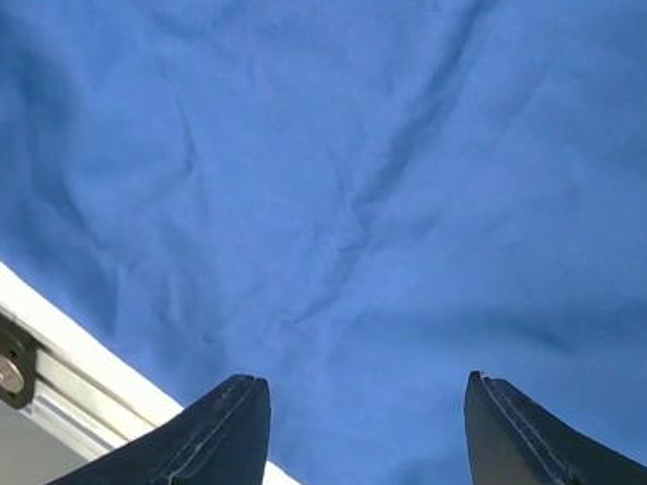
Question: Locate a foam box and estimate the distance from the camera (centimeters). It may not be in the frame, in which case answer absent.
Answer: absent

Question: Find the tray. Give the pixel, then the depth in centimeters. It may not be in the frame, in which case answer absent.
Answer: absent

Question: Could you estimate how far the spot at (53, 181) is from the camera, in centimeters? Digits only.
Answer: 36.2

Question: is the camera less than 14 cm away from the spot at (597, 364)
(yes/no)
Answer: no

